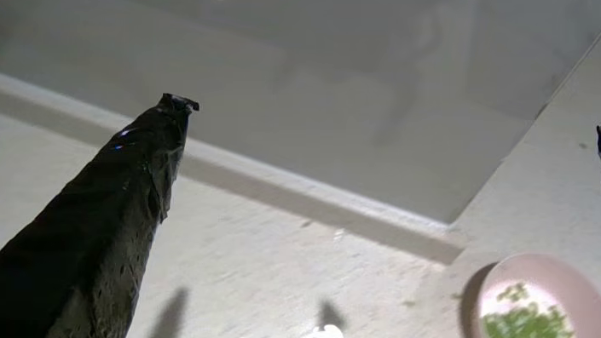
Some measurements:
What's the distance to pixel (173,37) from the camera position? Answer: 40.2 centimeters
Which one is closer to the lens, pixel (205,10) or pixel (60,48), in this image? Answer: pixel (205,10)
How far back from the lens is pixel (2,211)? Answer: 50.5 centimeters
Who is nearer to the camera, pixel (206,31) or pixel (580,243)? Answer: pixel (206,31)
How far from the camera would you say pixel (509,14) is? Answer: 31.0 centimeters
